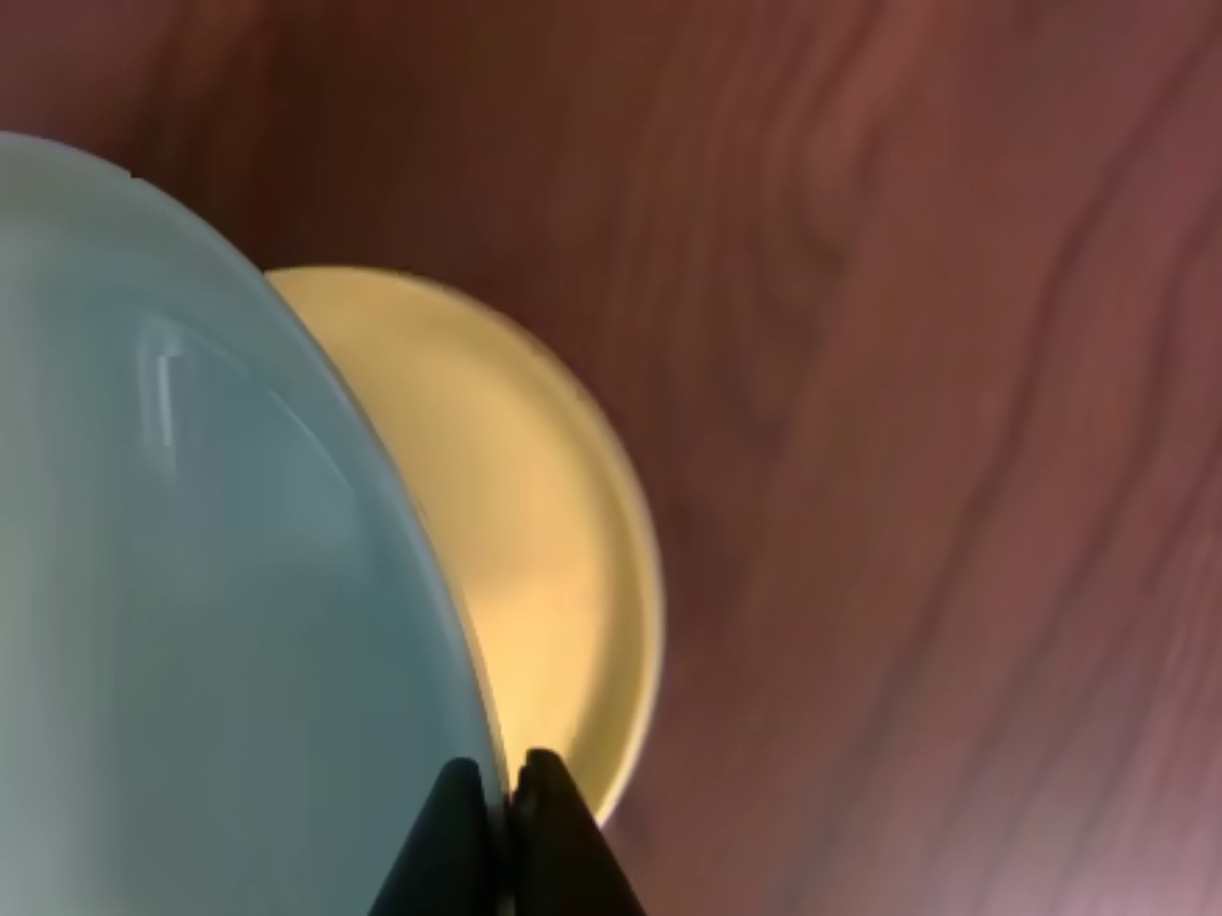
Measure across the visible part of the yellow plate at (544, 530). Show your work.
Actual size ≈ 14.3 cm
Edges: (402, 272), (636, 756)
Size in pixels = √((636 - 402)² + (756 - 272)²) = 538 px
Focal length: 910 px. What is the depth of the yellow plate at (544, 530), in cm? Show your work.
Depth = focal length · actual size / size in pixels = 910 · 14.3 / 538 = 24.2 cm
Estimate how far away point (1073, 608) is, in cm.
21.5
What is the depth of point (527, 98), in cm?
26.4
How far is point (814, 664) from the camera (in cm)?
22.5
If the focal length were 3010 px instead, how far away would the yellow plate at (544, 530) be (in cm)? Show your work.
Depth = focal length · actual size / size in pixels = 3010 · 14.3 / 538 = 80.0 cm
